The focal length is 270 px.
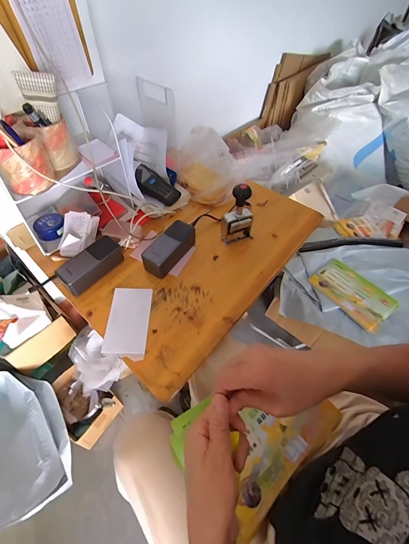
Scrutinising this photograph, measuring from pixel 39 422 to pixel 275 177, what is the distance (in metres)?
1.065

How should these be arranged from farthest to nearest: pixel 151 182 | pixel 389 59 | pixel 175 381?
1. pixel 389 59
2. pixel 151 182
3. pixel 175 381

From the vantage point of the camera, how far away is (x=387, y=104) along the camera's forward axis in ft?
4.113

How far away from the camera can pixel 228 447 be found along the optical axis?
278mm

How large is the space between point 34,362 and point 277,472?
73.6cm

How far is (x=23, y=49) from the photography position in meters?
0.443

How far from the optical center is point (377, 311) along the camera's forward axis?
2.684ft

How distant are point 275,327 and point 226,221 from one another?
0.591 meters

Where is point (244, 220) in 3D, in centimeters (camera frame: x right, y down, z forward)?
(8.3, -11.5, 58.4)

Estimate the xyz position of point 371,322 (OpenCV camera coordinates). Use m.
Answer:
(0.458, 0.135, 0.803)

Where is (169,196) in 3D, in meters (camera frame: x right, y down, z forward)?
(-0.091, -0.193, 0.655)

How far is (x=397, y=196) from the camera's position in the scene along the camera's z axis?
116.7 centimetres

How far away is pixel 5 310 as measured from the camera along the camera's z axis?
70.7cm

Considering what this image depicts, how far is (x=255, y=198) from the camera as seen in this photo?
2.299 feet

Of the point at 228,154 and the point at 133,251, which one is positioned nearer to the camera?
the point at 133,251

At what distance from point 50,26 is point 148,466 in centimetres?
78.3

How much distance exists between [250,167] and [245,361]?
88.4cm

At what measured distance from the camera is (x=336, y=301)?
0.847 meters

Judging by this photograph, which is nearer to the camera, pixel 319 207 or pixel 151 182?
pixel 151 182

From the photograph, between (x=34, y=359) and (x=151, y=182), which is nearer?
(x=151, y=182)

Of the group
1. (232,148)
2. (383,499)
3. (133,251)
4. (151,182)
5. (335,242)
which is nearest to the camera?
(383,499)

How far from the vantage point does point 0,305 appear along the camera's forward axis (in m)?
0.704

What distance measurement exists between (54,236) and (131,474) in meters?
0.491
